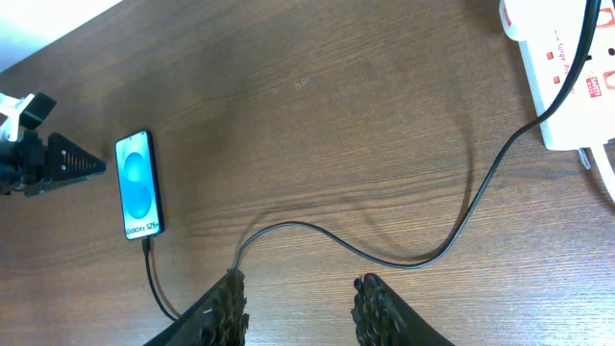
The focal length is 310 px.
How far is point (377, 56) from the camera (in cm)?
35.5
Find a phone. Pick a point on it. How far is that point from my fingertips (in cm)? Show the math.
Where the fingertips would meet: pixel (304, 286), depth ≈ 9.5 cm
Phone: pixel (135, 159), depth ≈ 47.6 cm
Forward = object depth - fingertip depth = 47.6 - 9.5 = 38.1 cm
Right of the fingertips ≈ -25.8 cm
Down from the fingertips ≈ -5.5 cm
Total distance = √(forward² + right² + down²) = √(38.1² + (-25.8)² + (-5.5)²) = 46.3 cm
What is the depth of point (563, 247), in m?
0.278
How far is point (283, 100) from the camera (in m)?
0.396
